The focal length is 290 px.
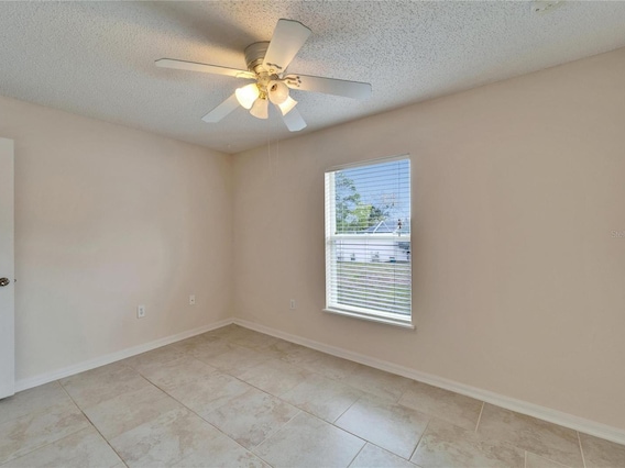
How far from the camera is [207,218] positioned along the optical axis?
3.76 m

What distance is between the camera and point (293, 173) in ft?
11.1

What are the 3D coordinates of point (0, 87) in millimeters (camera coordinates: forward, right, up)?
(2059, -2362, 1110)

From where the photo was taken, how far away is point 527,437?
185cm

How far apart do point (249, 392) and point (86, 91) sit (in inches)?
107

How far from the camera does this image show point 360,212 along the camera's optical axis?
116 inches

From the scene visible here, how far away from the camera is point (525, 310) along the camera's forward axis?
2115mm

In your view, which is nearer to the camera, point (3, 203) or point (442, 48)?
point (442, 48)

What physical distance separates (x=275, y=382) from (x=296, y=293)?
1.10m

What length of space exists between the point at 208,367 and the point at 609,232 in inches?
126

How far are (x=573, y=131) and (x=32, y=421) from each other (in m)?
4.09

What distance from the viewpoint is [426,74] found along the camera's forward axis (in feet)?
6.75

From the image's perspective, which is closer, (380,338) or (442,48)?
(442,48)

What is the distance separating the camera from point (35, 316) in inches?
92.5

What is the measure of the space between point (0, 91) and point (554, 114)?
4052 mm

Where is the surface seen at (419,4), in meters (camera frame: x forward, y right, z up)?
(1.43, 0.52, 1.12)

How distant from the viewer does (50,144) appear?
244 centimetres

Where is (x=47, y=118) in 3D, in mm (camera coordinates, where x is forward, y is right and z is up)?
(2420, -2336, 1022)

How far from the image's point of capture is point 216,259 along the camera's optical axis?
152 inches

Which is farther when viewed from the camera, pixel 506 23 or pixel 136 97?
pixel 136 97

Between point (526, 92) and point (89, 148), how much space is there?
3.68 meters

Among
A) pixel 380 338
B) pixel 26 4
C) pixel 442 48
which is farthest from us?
pixel 380 338

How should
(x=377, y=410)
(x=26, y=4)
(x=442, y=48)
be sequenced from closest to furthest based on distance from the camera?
(x=26, y=4)
(x=442, y=48)
(x=377, y=410)
